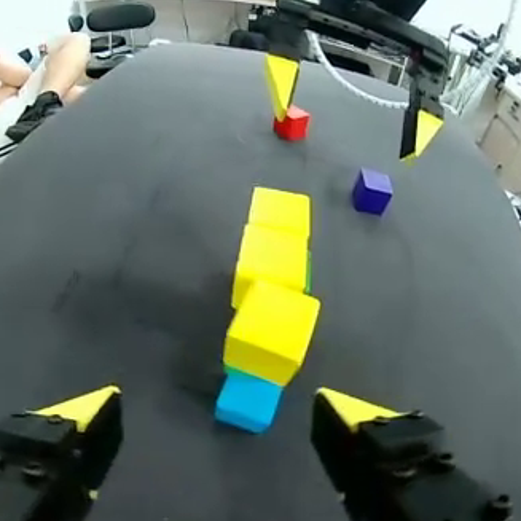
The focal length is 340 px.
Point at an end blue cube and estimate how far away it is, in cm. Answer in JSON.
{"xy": [249, 400], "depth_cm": 16.7}
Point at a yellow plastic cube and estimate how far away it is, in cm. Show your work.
Position in the image: (276, 209)
Endpoints: (250, 206), (309, 218)
Size in pixels = √((309 - 250)² + (218 - 206)²) = 60 px
Real size ≈ 3.1 cm
Distance from the camera = focal length · real size / size in pixels = 340 · 3.1 / 60 = 17.6 cm
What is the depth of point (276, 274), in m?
0.14
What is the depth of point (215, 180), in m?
0.32
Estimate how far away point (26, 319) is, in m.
0.22
